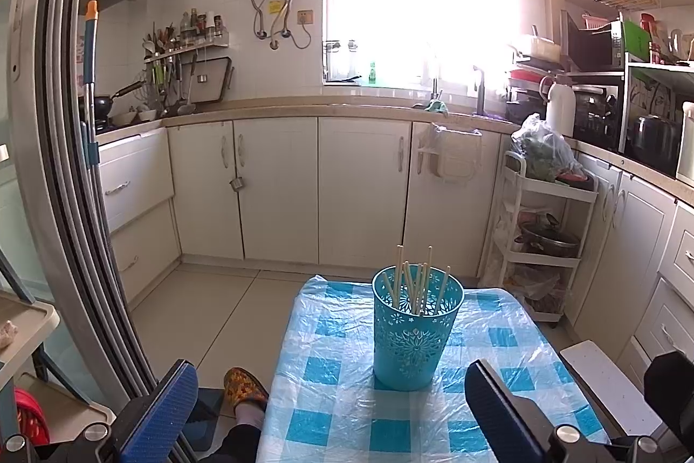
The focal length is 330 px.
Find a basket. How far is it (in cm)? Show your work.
Location: (407, 343)
Opposite edges: (374, 328), (451, 328)
Size in the image = 451 - 374 = 77 px
True size ~ 10.6 cm
Depth = focal length * true size / size in the image = 330 * 10.6 / 77 = 45.4 cm
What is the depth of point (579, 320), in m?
1.043
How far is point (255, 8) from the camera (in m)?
1.394
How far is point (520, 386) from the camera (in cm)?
45.8
